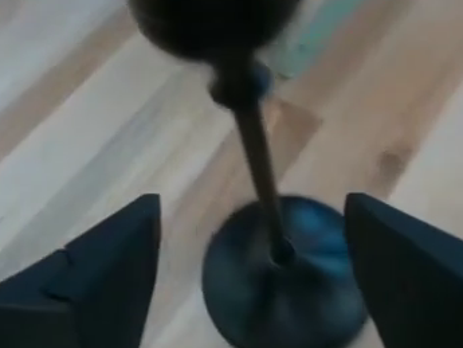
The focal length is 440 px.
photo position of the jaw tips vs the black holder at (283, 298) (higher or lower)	higher
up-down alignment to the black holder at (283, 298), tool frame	down by 0.071 m
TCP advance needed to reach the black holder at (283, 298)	0.055 m
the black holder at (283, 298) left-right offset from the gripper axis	right by 0.018 m
